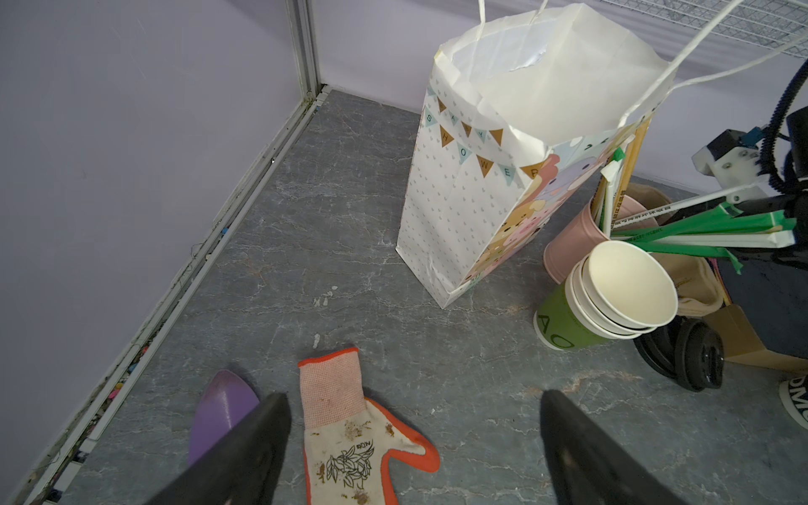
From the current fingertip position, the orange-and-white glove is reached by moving 2.2in left, 8.2in down and 4.7in forward.
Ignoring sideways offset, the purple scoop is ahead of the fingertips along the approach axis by 5.4in.
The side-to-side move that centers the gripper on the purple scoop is 7.5in left.
